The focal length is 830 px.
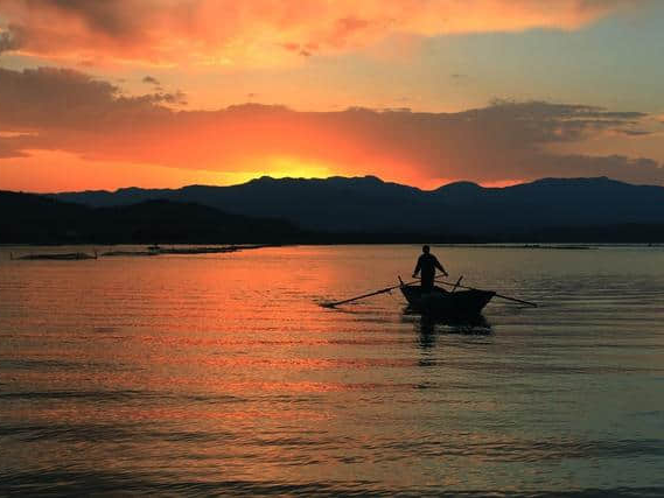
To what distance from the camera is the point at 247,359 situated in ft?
75.4

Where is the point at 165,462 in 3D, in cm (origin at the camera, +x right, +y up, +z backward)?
(-254, -325, -1264)

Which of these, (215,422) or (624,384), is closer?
(215,422)

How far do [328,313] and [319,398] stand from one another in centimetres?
2153

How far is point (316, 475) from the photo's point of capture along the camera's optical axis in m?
12.0

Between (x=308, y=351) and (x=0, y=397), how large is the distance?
31.5ft

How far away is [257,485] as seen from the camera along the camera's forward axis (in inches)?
453

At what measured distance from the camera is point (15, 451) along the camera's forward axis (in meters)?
13.2

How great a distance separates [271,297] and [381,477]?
122 feet

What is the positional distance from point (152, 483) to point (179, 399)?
5852 mm

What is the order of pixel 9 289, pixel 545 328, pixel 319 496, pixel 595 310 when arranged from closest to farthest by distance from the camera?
pixel 319 496 < pixel 545 328 < pixel 595 310 < pixel 9 289

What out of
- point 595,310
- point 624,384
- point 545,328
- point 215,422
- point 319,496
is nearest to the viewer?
point 319,496

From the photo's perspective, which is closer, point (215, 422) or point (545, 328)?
point (215, 422)

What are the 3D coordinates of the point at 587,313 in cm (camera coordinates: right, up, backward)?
(1194, -300, -3864)

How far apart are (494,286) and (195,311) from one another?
30909 mm

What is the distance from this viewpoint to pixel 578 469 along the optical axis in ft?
40.3

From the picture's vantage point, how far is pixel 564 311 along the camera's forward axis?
39586 mm

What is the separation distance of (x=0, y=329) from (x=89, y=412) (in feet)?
54.5

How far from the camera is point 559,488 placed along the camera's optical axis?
11410 millimetres

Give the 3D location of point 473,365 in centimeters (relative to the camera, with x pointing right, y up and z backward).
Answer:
(376, -311, -2205)

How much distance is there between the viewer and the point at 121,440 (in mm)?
13929

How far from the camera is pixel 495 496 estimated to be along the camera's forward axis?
1105 cm

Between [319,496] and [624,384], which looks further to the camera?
[624,384]
